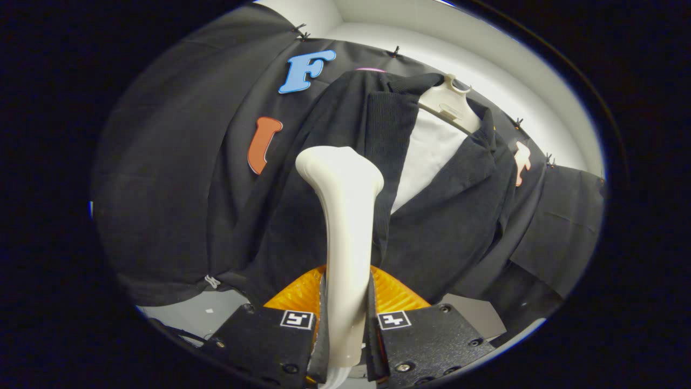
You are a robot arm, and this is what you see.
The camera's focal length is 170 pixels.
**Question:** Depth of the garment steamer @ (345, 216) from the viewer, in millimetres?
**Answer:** 117

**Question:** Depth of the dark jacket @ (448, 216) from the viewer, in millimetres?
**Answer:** 217

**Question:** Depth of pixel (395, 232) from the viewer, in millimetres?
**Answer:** 220

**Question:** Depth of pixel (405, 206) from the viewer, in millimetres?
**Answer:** 215

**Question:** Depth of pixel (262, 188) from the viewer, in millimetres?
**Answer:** 242

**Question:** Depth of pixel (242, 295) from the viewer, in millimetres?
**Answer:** 917

